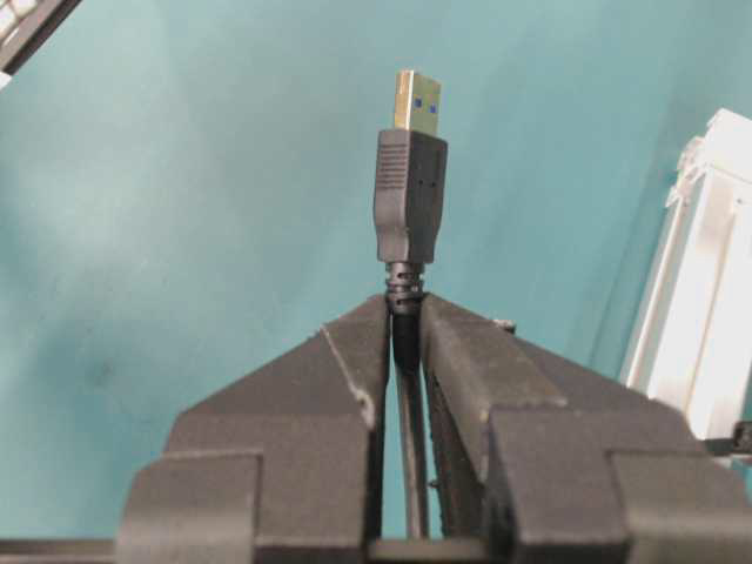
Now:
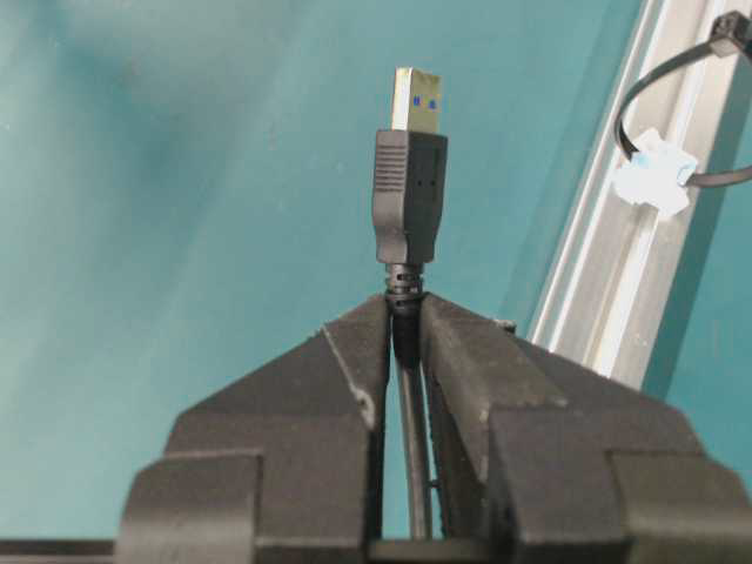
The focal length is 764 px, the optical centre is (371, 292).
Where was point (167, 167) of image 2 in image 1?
hidden
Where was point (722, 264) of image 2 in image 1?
out of view
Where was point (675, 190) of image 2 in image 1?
hidden
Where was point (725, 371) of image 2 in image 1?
out of view
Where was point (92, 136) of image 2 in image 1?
[62, 446]
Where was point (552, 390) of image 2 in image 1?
on the gripper
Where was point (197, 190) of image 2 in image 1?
hidden
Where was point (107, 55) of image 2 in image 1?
[87, 353]
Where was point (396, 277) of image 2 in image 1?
moved
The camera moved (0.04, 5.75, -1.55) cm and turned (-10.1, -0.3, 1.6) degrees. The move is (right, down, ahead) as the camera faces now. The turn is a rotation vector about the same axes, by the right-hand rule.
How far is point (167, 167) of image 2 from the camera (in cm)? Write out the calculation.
Match in image 1: hidden, so can't triangulate
Estimated depth ≈ 24.4 cm
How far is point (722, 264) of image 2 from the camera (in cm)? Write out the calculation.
Match in image 1: out of view, so can't triangulate
Estimated depth ≈ 25.6 cm
